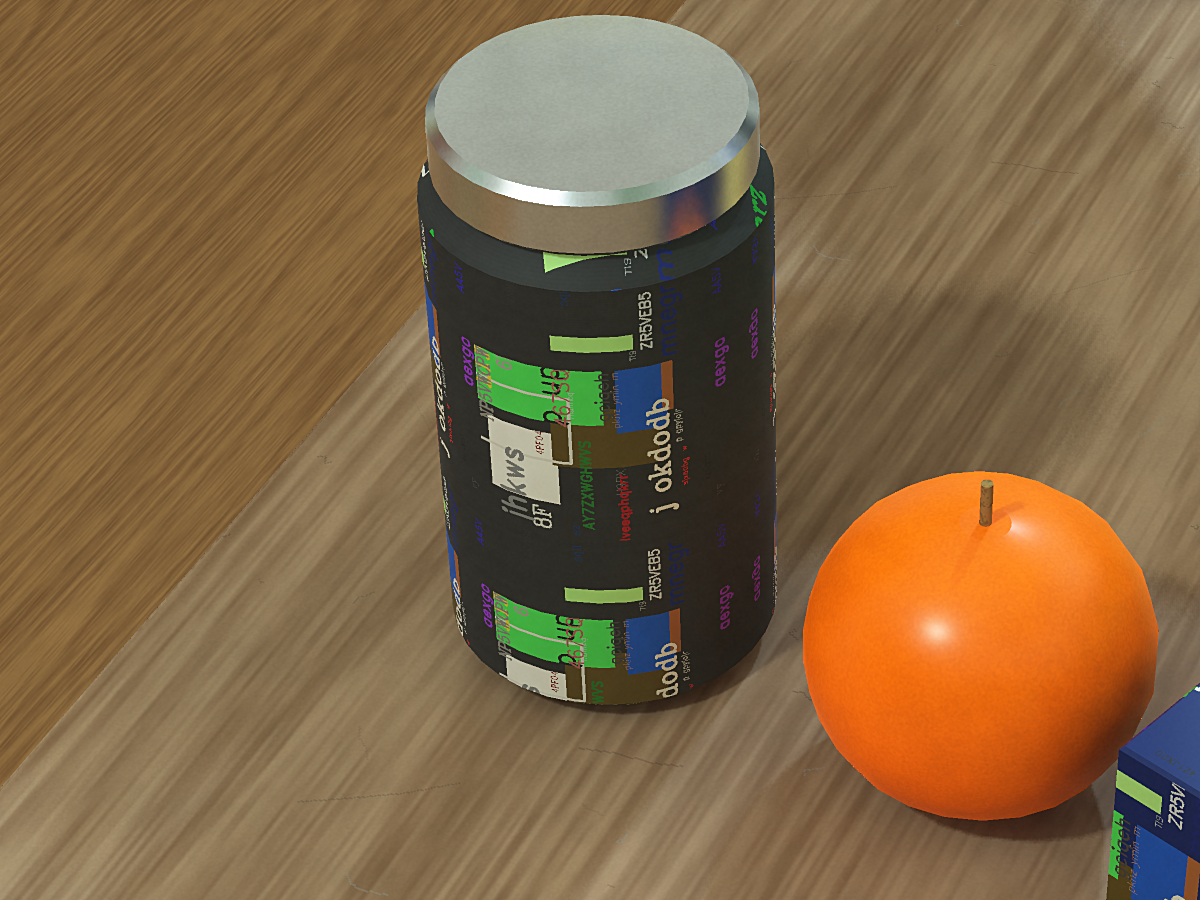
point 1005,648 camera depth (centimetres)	66
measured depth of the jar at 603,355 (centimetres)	66
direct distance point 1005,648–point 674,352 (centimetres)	9
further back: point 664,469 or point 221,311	point 221,311
